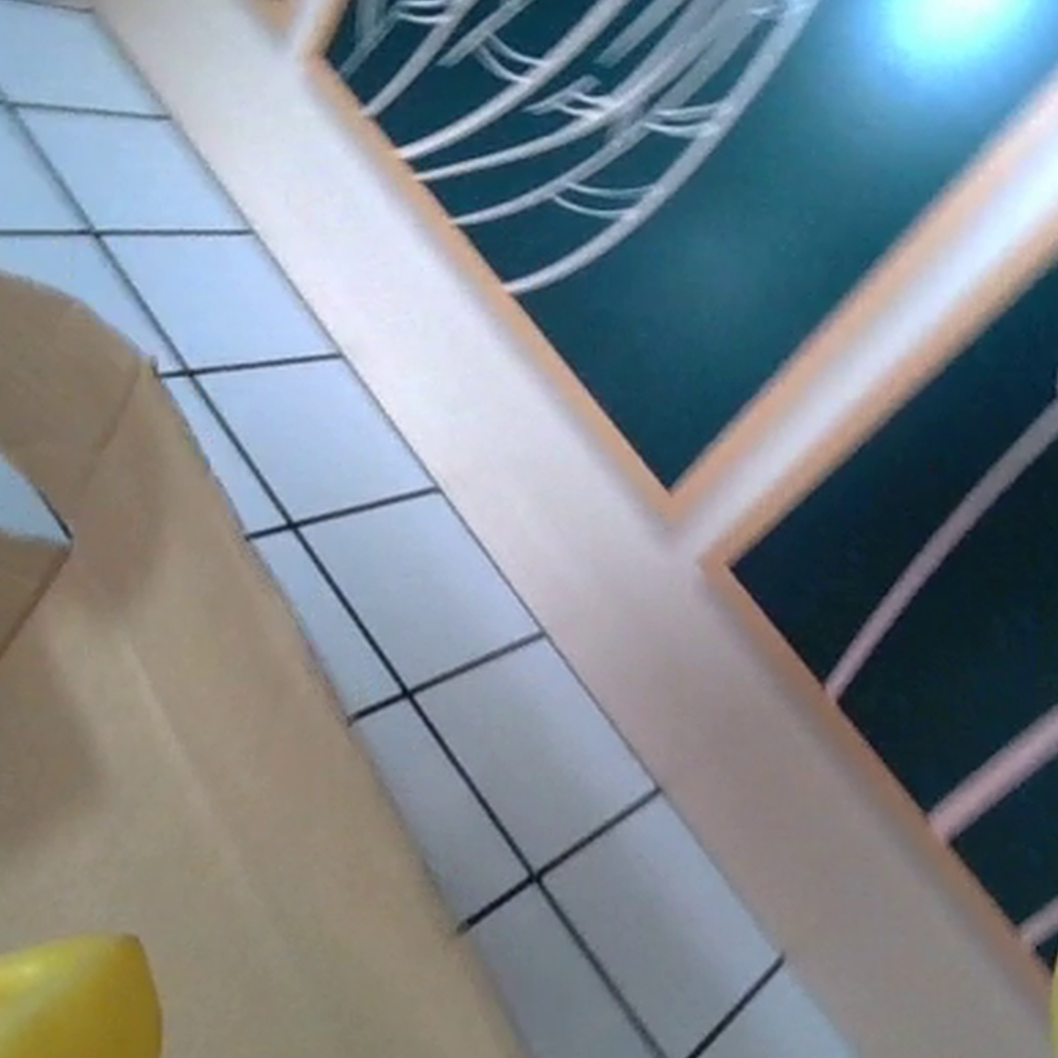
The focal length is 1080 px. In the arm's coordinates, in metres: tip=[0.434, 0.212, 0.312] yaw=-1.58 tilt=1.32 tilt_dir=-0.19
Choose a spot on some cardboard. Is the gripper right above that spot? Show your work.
Cardboard: at (135, 764)
Where the gripper would land: below the image
Error right in the image ≈ -0.030 m
Error up in the image ≈ 0.071 m
Image right, in the arm's axes = (cos(yaw), sin(yaw)) = (cos(-1.58), sin(-1.58)) = (-0.009, -1.000)
Image up, in the arm's axes = (-sin(yaw), cos(yaw)) = (1.000, -0.009)
Move = error right × image right + error up × image up = -0.030 × (-0.009, -1.000) + 0.071 × (1.000, -0.009) = (0.071, 0.029) m
New position = tip + move = (0.434, 0.212) + (0.071, 0.029) = (0.505, 0.241) m
Length of the move = √(0.071² + 0.029²) = 0.077 m
Lined up (within 0.02 m)? 0.077 ≥ 0.02, so no
